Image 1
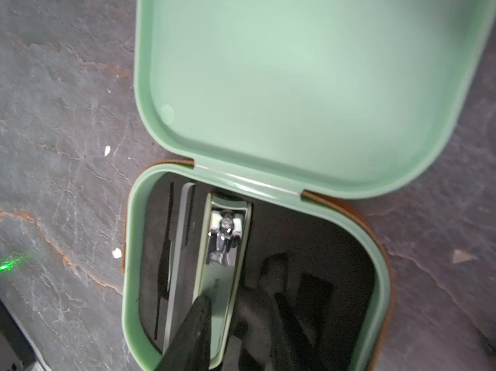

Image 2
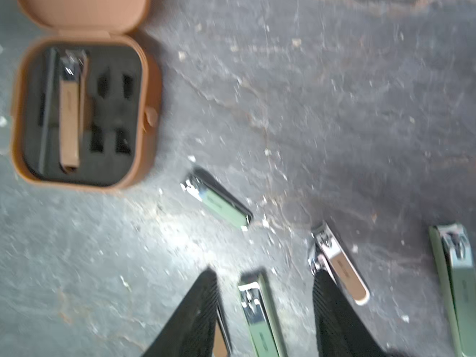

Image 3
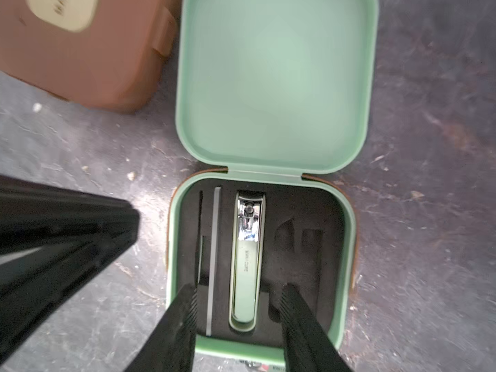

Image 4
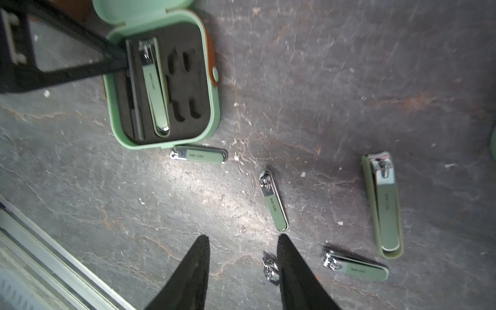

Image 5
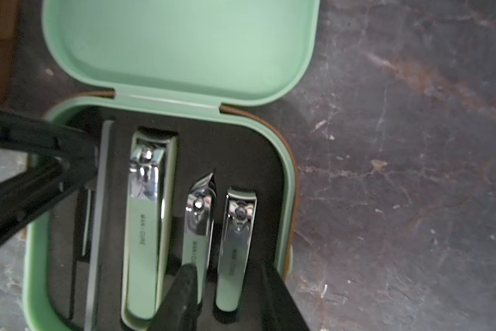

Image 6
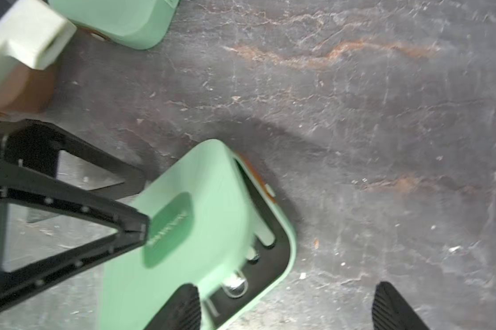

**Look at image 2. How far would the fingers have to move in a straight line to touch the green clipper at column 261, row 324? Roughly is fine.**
~0.09 metres

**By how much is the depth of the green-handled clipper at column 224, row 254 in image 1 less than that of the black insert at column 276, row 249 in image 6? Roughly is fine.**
0.14 metres

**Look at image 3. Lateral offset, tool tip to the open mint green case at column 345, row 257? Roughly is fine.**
right: 0.06 metres

